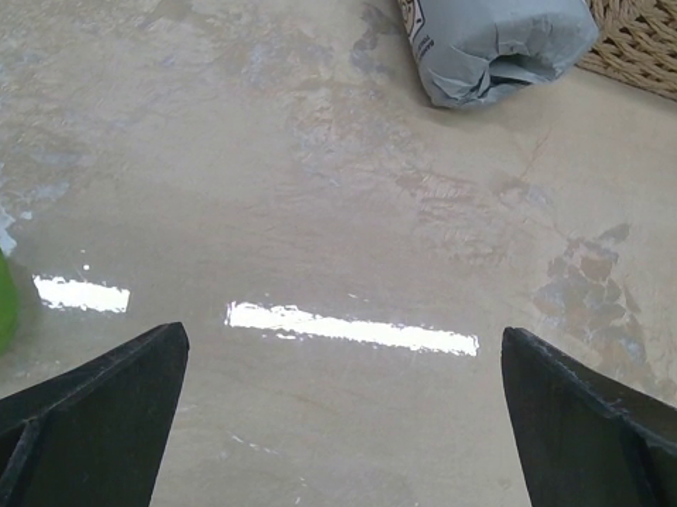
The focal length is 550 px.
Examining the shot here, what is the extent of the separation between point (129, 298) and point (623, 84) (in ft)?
1.399

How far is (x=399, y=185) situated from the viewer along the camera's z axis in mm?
370

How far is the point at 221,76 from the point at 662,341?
14.68 inches

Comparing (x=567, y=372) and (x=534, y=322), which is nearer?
(x=567, y=372)

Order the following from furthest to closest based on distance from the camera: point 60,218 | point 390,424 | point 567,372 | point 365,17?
point 365,17
point 390,424
point 60,218
point 567,372

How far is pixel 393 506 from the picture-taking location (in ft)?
1.051

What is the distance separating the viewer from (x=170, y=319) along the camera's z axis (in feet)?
1.014

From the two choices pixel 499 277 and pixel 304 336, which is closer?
pixel 304 336

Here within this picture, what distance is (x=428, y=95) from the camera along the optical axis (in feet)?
1.227

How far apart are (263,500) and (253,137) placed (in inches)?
8.34

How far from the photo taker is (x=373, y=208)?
360 millimetres

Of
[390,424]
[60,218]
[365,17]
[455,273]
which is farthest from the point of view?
[365,17]

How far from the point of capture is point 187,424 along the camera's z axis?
0.299 meters

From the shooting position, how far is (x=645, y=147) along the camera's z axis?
0.448 metres

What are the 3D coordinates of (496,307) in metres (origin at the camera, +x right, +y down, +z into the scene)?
(0.108, 0.037, 0.371)

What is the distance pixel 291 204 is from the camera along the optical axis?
345 millimetres

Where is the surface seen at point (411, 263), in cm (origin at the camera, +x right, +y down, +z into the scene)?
(4.8, 0.6, 36.0)

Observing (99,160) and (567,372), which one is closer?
(567,372)

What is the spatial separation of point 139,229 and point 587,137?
0.342 metres

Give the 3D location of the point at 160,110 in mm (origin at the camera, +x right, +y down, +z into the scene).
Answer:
(-106, -85, 334)

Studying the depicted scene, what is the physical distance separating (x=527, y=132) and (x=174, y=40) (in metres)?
0.259

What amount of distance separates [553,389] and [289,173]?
0.266 m

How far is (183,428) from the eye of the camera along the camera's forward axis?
298 millimetres
